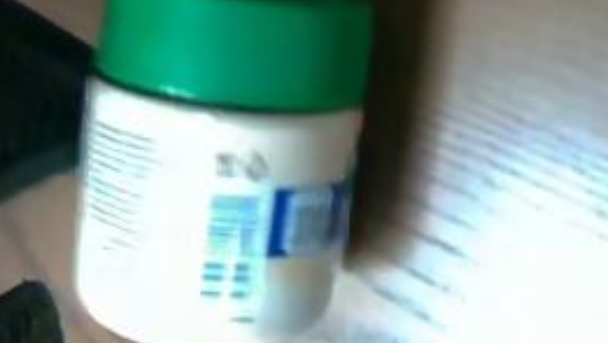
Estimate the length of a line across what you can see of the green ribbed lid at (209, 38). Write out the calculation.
True span ≈ 6.0 cm
Edges: (106, 25), (367, 59)
Span in pixels = sqrt((367 - 106)^2 + (59 - 25)^2) = 263 px
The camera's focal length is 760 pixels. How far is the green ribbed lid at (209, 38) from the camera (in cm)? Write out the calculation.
Distance = focal length * true span / span in pixels = 760 * 6.0 / 263 = 17.3 cm
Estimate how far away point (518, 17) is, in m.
0.189
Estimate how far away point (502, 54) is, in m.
0.192
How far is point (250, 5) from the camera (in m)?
0.160
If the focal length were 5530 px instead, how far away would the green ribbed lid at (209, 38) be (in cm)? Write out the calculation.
Distance = focal length * true span / span in pixels = 5530 * 6.0 / 263 = 126.2 cm
